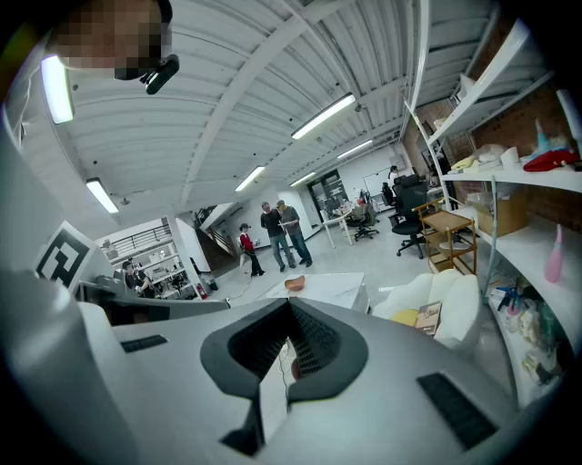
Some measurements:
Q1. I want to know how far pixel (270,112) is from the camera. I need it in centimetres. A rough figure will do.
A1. 182 centimetres

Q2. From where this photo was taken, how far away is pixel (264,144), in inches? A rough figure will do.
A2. 107 inches

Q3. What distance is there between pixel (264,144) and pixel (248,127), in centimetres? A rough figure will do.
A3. 73 centimetres

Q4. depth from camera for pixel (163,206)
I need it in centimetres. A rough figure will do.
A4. 305 centimetres

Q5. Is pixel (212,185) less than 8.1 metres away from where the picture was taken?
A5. yep

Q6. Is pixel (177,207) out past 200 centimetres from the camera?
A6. yep

